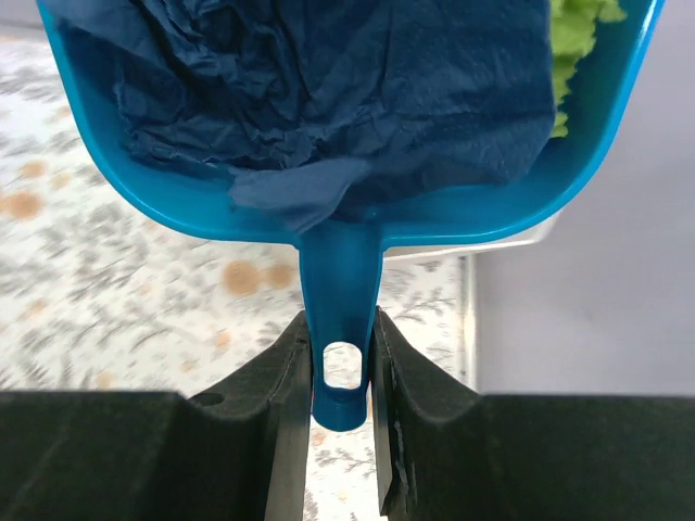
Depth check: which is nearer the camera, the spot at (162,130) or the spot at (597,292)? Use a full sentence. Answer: Comparing the spot at (162,130) and the spot at (597,292), the smaller distance from the camera belongs to the spot at (162,130).
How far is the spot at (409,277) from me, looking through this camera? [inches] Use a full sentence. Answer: In this image, the depth of the spot at (409,277) is roughly 19.6 inches.
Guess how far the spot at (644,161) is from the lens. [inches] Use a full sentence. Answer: From the viewpoint of this photo, the spot at (644,161) is 12.8 inches away.
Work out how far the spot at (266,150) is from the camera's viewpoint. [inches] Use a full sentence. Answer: In camera coordinates, the spot at (266,150) has a depth of 4.6 inches.
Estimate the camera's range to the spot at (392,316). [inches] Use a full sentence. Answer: In this image, the depth of the spot at (392,316) is roughly 19.1 inches.
